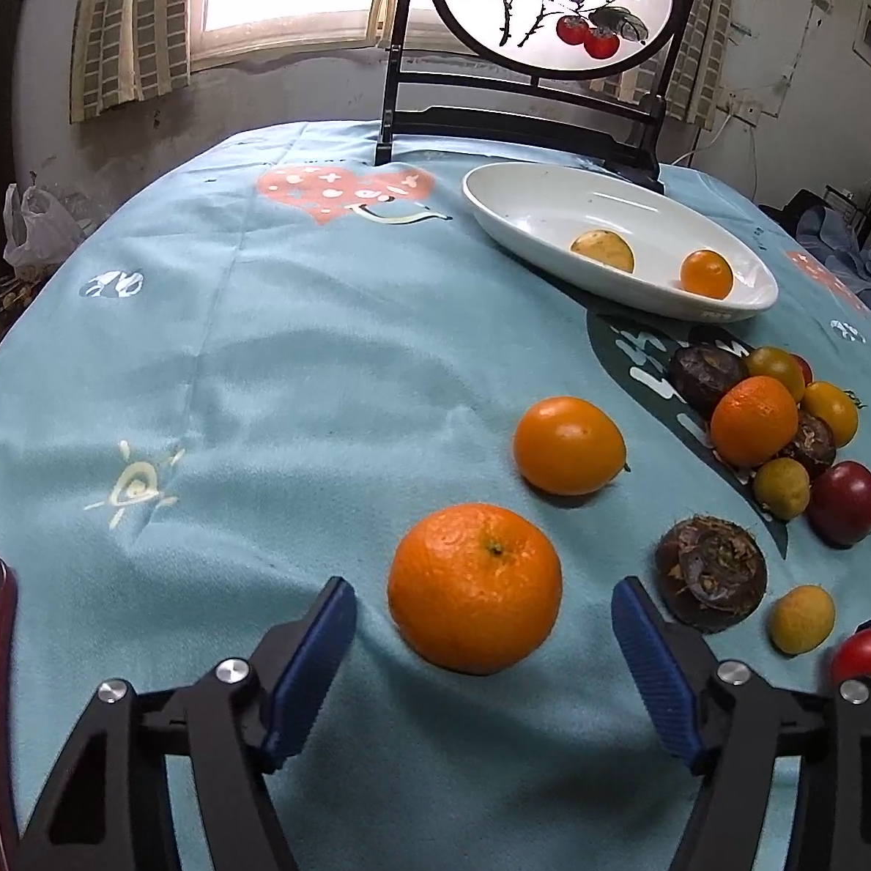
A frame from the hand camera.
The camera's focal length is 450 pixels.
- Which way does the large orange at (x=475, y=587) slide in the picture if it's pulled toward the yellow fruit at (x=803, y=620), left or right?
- Right.
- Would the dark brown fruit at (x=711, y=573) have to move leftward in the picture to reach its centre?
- Yes.
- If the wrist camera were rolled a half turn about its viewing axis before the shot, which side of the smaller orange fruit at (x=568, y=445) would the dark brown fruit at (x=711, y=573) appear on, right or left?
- Left.
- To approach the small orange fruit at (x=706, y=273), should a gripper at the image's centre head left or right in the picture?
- Right.
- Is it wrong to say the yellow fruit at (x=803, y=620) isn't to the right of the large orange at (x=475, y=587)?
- Yes.
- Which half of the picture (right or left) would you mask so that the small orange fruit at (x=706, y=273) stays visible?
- Left.
